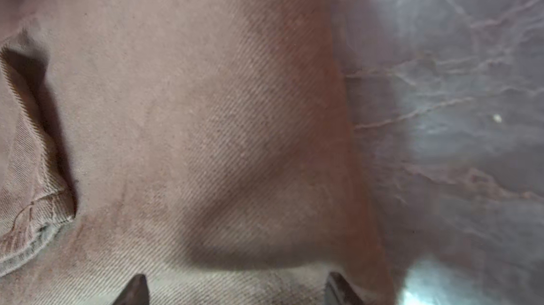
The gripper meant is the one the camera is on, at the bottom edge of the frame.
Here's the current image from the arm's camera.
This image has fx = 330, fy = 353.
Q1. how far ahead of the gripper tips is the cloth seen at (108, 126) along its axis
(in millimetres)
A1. 64 millimetres.

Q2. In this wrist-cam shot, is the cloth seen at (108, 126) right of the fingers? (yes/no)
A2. No.

